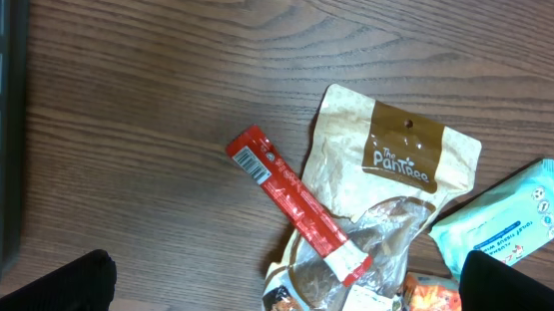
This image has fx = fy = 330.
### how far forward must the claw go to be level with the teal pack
169 millimetres.

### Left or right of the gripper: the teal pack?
Right.

